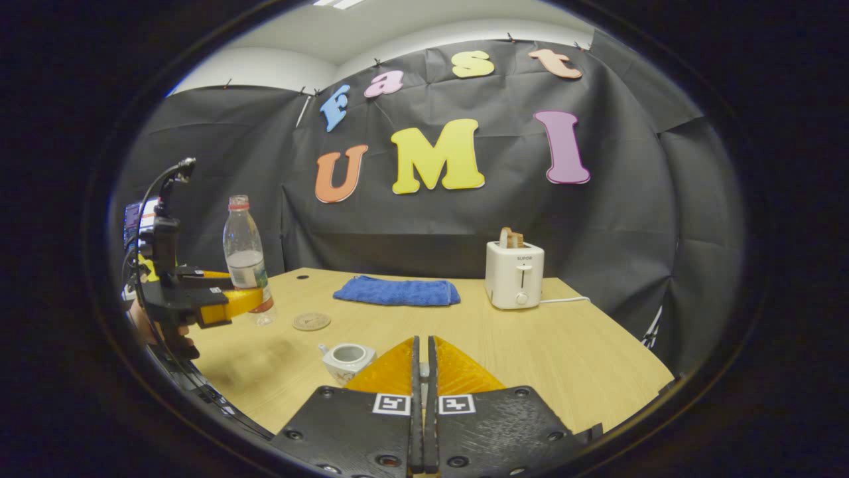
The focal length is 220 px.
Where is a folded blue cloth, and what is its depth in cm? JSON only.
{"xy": [396, 293], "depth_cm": 61.5}
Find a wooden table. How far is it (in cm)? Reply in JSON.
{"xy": [564, 359], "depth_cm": 26.8}
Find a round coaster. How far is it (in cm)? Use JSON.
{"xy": [311, 321], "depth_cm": 44.5}
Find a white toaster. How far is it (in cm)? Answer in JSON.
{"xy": [515, 274], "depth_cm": 48.2}
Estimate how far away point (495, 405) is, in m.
0.062
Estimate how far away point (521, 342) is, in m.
0.351
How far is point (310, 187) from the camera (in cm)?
109.8
